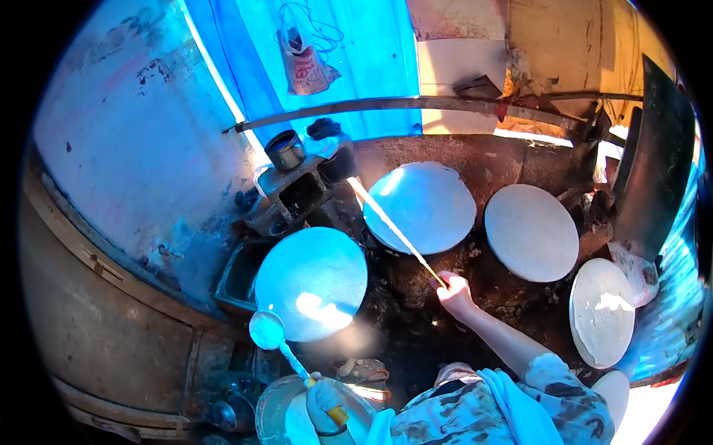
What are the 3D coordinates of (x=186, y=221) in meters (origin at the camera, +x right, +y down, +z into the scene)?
(-0.819, -0.040, 0.800)

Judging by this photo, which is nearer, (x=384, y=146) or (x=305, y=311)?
(x=305, y=311)

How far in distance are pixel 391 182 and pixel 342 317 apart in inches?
19.49

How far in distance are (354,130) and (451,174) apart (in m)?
0.507

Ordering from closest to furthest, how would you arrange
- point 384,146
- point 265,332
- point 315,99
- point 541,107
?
1. point 265,332
2. point 541,107
3. point 315,99
4. point 384,146

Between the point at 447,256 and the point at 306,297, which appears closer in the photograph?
the point at 306,297

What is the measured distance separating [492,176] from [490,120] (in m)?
0.319

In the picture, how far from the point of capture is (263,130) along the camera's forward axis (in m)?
1.057

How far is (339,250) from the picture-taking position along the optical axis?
27.19 inches

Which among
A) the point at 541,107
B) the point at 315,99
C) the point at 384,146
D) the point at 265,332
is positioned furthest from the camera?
the point at 384,146

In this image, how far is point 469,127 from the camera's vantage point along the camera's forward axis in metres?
0.812

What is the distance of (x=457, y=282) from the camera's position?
43.5cm

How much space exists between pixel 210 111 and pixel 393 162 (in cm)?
98.3

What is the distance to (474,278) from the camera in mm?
840

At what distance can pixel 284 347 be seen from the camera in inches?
17.52

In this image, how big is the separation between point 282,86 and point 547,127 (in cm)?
113.6

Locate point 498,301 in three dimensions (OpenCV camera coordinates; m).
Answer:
(0.534, 0.287, 0.771)

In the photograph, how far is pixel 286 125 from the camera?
1011 millimetres

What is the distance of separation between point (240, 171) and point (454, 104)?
111.7 cm

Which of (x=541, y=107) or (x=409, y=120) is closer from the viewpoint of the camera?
(x=541, y=107)

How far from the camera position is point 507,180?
94.5 cm

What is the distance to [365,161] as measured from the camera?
43.64 inches

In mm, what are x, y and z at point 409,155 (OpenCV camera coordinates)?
(202, -349, 1016)
